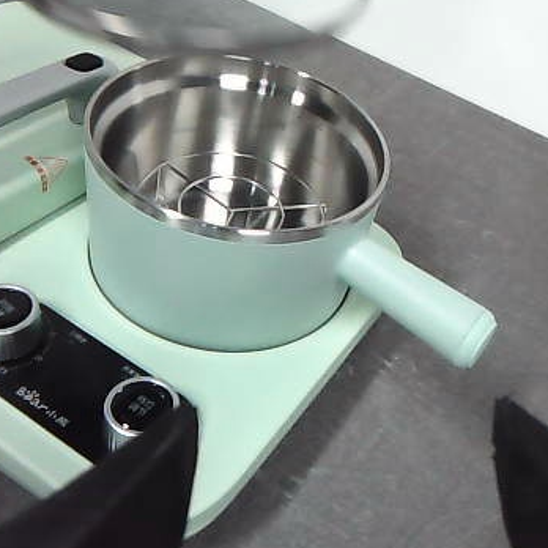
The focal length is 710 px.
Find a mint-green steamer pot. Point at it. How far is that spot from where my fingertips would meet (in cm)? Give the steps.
Where the fingertips would meet: pixel (350, 424), depth ≈ 12.3 cm
Mint-green steamer pot: pixel (240, 174), depth ≈ 42.2 cm
Forward = object depth - fingertip depth = 42.2 - 12.3 = 29.9 cm
Right of the fingertips ≈ -6.3 cm
Down from the fingertips ≈ -7.7 cm
Distance = sqrt(forward^2 + right^2 + down^2) = sqrt(29.9^2 + (-6.3)^2 + (-7.7)^2) = 31.5 cm
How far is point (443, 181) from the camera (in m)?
0.63
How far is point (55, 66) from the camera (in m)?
0.40
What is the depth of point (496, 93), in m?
0.74
